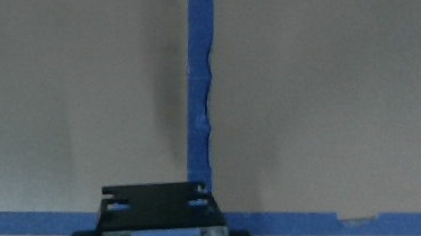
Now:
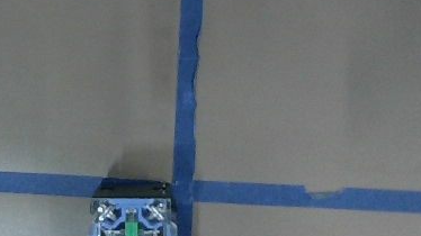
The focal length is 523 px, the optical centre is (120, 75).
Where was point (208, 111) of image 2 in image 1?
[225, 135]
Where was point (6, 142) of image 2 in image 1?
out of view
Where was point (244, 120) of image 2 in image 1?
[266, 144]
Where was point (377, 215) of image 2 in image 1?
out of view
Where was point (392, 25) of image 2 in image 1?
out of view
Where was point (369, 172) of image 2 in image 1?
[407, 195]
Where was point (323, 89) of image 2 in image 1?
[354, 105]
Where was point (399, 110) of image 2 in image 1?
out of view
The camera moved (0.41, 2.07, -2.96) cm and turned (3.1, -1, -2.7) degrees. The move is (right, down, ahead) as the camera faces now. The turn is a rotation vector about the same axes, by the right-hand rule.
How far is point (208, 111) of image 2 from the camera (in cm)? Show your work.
In image 1: (225, 135)
Lens distortion: small
With the camera's turn undone = (225, 135) rotated by (-3.1, 1, 2.7) degrees = (232, 169)
Shift in y = 169 - 111 = 58 px
Pixels from centre = 169 - 75 = 94 px
Depth = (focal length * move down - pixels from centre * move ahead) / shift = (523 * 2.07 - 94 * (-2.96)) / 58 = (1082.61 - (-278.24)) / 58 = 1360.85 / 58 = 23.5 cm
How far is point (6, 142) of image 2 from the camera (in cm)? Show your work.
In image 1: out of view, so can't triangulate
Depth: about 24.0 cm
